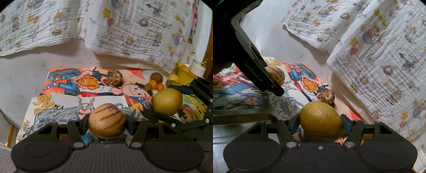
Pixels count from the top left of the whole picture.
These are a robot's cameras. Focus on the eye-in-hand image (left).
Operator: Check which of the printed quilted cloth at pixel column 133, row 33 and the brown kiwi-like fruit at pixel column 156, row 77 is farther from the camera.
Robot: the brown kiwi-like fruit
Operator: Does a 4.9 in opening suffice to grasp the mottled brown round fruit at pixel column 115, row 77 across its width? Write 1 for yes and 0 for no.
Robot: 1
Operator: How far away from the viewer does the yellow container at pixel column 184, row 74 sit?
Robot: 13.2 in
